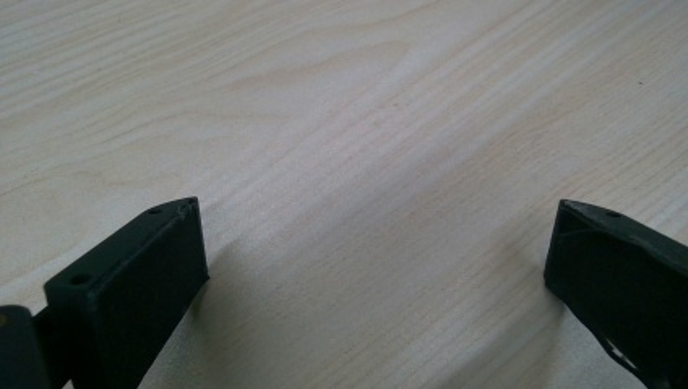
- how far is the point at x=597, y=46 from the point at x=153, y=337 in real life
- They're about 17.1 centimeters apart.
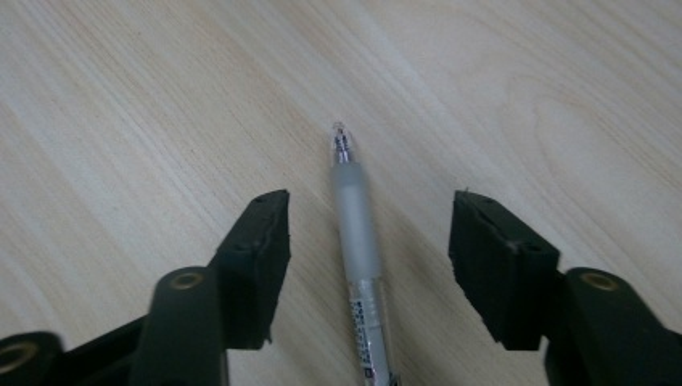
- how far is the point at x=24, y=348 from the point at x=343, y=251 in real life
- They're about 8.0 centimeters apart.
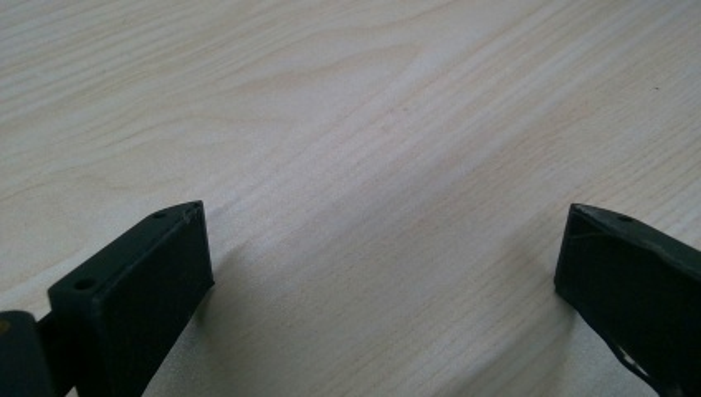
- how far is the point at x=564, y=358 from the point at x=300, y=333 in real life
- They're about 6.7 centimeters apart.
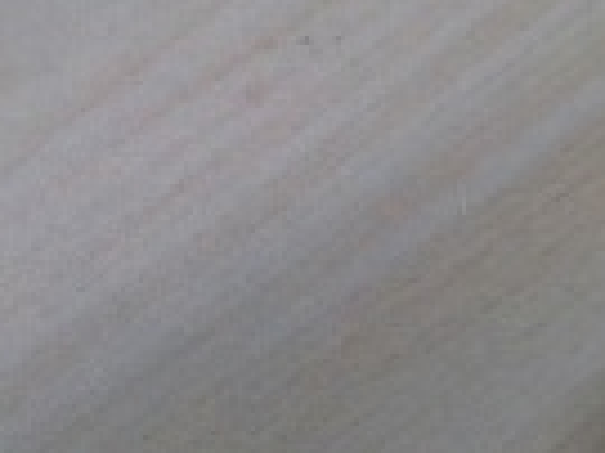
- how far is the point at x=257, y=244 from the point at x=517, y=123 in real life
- They're about 3.6 centimeters apart.
